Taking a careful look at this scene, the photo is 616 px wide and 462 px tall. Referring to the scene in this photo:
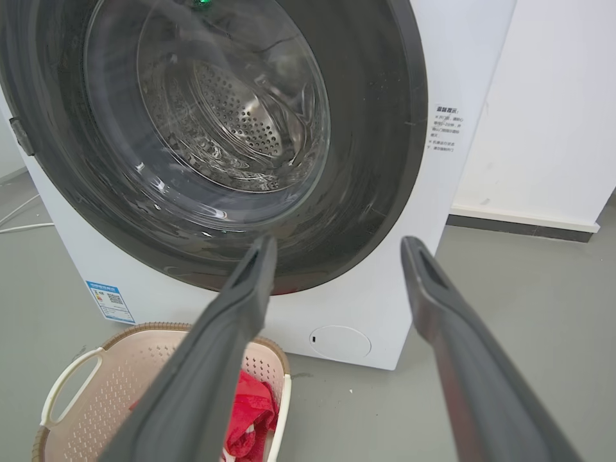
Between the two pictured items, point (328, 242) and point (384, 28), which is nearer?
point (384, 28)

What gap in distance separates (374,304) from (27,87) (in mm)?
539

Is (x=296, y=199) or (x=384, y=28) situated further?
(x=296, y=199)

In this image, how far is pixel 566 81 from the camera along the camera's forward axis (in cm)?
73.1

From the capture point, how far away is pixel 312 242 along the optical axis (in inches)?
16.33

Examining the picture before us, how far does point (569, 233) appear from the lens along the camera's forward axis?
959mm

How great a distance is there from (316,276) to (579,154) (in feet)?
2.931

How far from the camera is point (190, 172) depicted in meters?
0.479

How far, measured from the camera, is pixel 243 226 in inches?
18.05

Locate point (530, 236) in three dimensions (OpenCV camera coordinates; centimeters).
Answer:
(73.6, 1.8, 99.1)

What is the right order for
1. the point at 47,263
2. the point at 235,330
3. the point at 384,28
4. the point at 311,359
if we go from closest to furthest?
the point at 235,330, the point at 384,28, the point at 311,359, the point at 47,263

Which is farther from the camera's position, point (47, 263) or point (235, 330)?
point (47, 263)

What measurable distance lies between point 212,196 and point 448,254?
2.365ft

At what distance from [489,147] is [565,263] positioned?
41.9 centimetres

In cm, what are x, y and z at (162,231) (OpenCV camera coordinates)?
(-21.1, 0.1, 47.7)

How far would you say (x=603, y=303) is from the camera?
0.748 meters

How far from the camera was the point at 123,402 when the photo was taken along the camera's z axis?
545 mm

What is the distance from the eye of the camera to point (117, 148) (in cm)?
44.0

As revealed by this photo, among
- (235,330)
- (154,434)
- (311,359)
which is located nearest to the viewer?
(154,434)

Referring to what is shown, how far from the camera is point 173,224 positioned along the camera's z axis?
1.550ft

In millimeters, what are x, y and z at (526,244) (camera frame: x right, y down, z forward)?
(699, 42, 962)

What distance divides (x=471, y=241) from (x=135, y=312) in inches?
36.64

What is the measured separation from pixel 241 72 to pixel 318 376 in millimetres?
544
